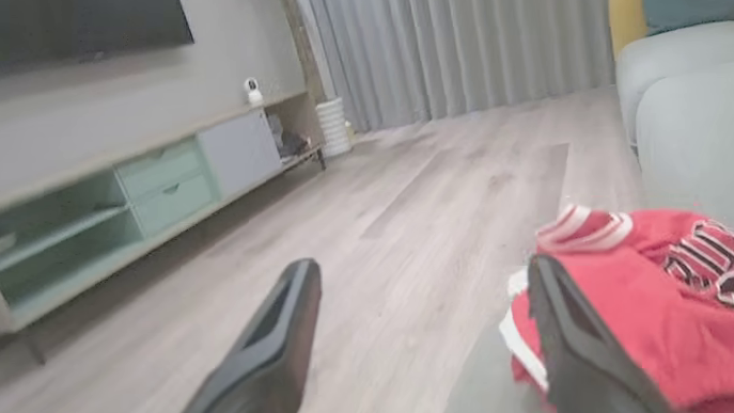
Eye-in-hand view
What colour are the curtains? Grey
Tell me the distance from the camera to the garment @ [714, 248]. Reply in plain English. The garment @ [714, 248] sits about 41 cm away.
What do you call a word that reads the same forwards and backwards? A palindrome
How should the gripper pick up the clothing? Pinch a raised fold of the fabric gently and lift it slowly so it doesn't snag.
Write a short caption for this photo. Gripper in a living room
